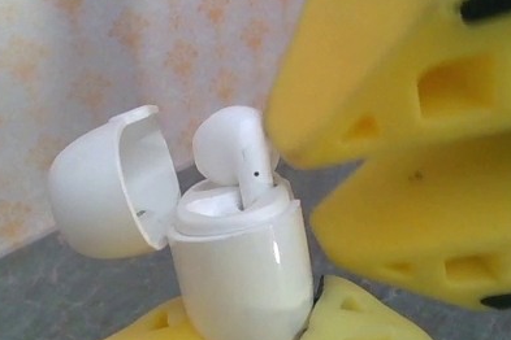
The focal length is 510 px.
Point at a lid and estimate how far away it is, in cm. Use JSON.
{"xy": [112, 183], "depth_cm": 9.0}
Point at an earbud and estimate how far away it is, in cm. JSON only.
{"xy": [233, 151], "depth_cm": 8.6}
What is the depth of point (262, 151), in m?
0.086
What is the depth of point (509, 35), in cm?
6.3
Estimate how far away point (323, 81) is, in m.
0.078
